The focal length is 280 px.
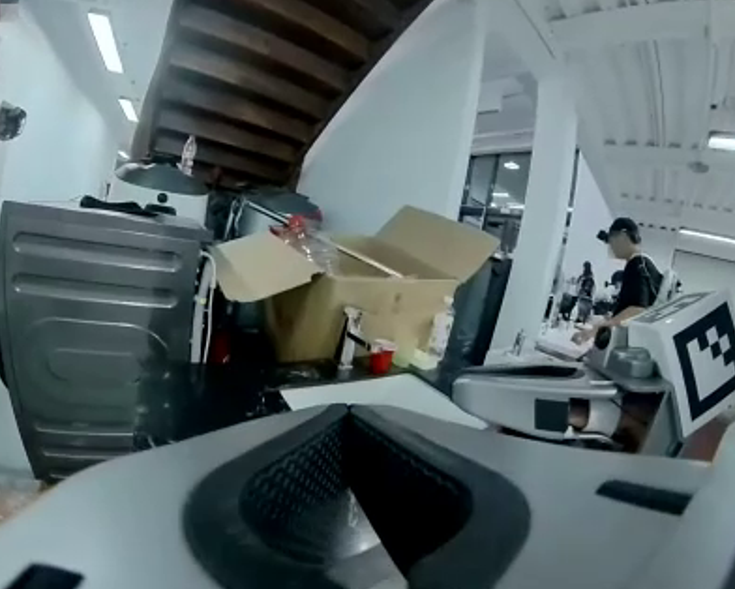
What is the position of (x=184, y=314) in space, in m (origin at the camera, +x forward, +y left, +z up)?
(0.660, 0.474, -0.060)

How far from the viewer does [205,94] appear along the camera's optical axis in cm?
155.3

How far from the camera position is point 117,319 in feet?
1.827

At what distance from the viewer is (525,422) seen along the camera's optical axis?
0.517 ft

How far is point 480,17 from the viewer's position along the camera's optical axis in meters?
1.093

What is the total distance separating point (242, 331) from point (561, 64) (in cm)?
277.1

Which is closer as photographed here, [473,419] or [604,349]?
[604,349]

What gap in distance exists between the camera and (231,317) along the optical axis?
158.7cm

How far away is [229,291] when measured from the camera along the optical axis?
2.115 feet

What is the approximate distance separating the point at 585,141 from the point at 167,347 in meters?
3.582

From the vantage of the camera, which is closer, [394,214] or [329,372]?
[329,372]

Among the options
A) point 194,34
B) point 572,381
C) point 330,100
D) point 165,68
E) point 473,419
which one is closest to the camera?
point 572,381

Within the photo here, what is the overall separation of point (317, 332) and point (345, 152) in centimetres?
168.2

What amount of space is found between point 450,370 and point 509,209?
537.7cm

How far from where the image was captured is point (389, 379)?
80.8cm

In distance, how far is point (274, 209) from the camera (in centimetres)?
159.1

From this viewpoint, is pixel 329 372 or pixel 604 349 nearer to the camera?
pixel 604 349

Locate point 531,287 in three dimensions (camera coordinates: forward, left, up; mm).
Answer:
(1753, -1094, 27)

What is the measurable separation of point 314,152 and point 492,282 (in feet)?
6.320

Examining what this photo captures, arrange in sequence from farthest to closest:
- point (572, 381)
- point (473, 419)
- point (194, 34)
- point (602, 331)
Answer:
point (194, 34)
point (473, 419)
point (602, 331)
point (572, 381)

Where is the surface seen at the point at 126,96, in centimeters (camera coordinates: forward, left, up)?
(265.7, 344.1, 273.8)

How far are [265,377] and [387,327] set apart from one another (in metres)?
0.411

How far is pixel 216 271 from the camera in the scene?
0.748 meters
